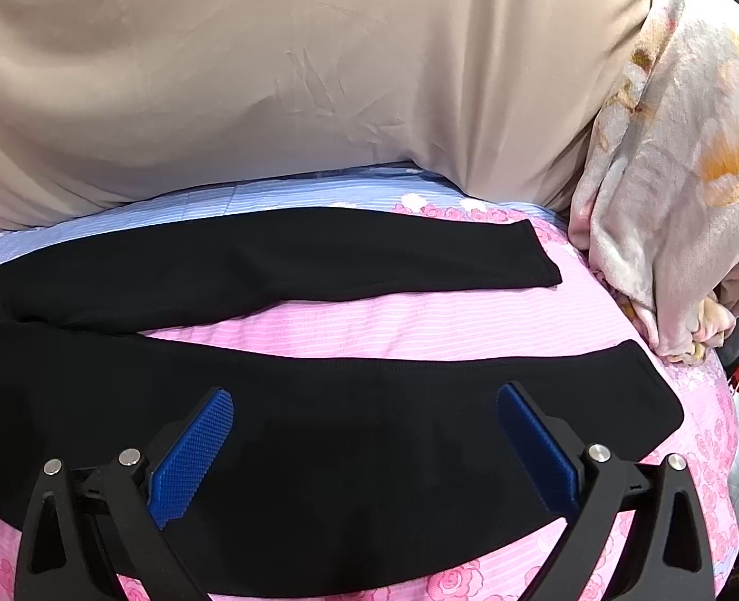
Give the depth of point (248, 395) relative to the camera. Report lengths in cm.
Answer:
21.5
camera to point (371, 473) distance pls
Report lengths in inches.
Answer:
7.4
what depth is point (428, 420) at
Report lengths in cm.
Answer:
21.6
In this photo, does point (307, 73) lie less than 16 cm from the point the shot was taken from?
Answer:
no
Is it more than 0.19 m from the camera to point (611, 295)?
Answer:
yes
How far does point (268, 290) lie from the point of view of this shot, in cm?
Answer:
28.9
